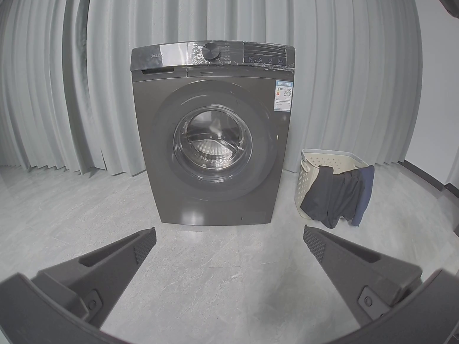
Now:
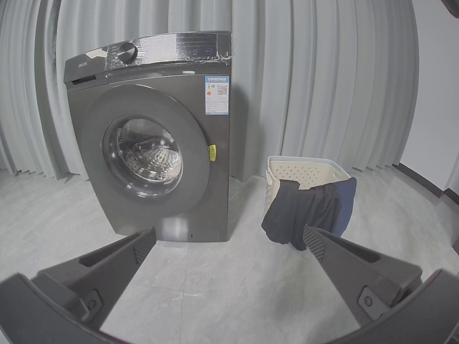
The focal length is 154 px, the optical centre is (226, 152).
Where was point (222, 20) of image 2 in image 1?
[258, 25]
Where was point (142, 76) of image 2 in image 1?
[224, 74]
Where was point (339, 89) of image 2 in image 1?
[354, 92]
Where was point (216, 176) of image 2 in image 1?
[274, 162]
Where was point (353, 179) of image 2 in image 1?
[371, 166]
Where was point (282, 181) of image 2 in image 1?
[320, 166]
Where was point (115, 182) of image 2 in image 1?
[179, 170]
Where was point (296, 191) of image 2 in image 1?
[331, 175]
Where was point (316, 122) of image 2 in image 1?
[334, 120]
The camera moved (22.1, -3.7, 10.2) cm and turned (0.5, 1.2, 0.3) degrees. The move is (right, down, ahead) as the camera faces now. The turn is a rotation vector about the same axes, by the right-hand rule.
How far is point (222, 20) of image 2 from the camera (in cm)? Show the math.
Match in image 1: (258, 25)
Lens distortion: too large to triangulate
Depth ≈ 74.6 cm
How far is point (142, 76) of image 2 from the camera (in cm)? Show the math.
Match in image 1: (224, 74)
Lens distortion: too large to triangulate
Depth ≈ 38.0 cm
